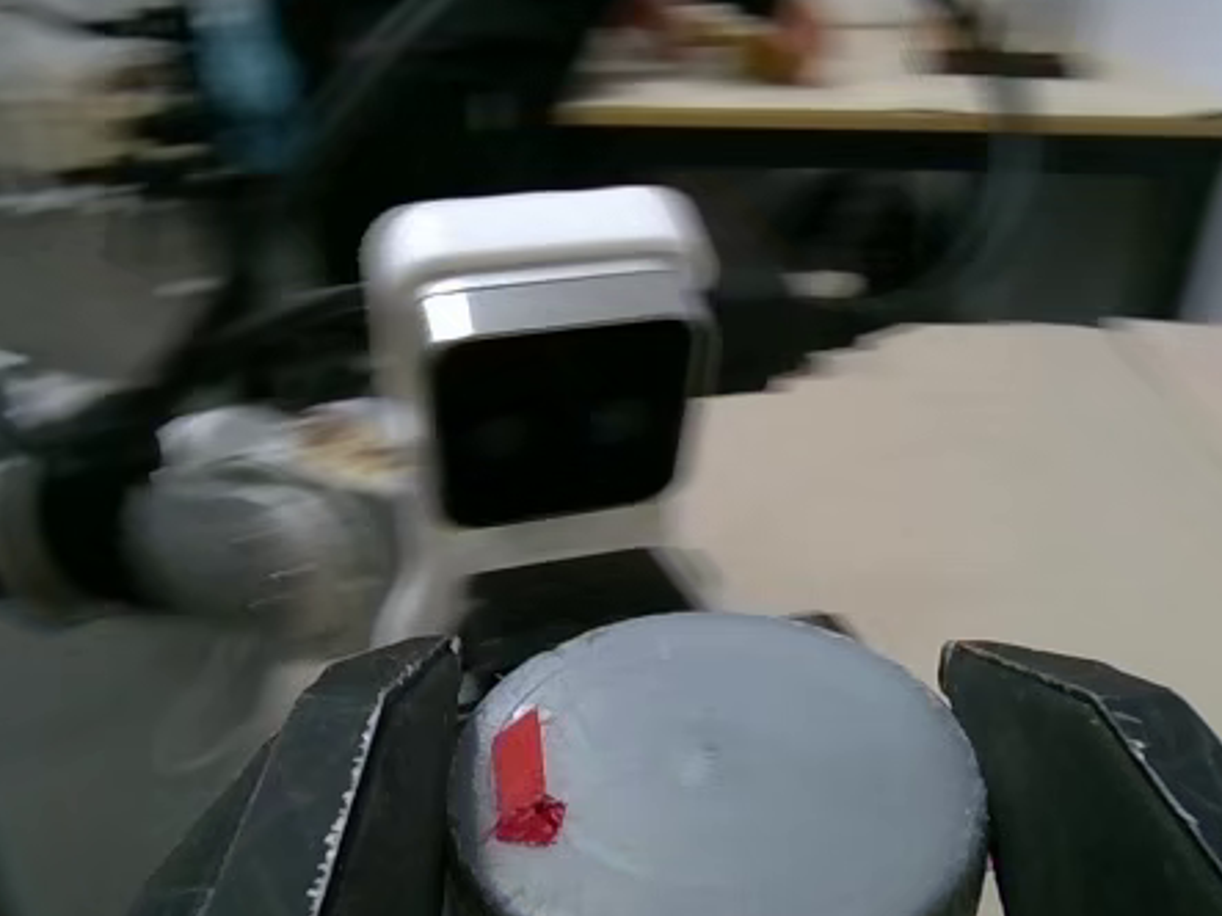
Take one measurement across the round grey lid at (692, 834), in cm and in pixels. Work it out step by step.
True size ≈ 4.1 cm
Edges: (453, 834), (983, 834)
Size in the image = 983 - 453 = 530 px
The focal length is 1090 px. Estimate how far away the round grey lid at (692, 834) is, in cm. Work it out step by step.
Distance from the camera = focal length · true size / size in the image = 1090 · 4.1 / 530 = 8.4 cm
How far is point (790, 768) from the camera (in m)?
0.09
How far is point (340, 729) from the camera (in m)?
0.07
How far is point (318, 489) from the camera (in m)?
0.28
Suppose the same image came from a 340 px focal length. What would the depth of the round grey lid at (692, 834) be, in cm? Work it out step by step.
Distance from the camera = focal length · true size / size in the image = 340 · 4.1 / 530 = 2.6 cm
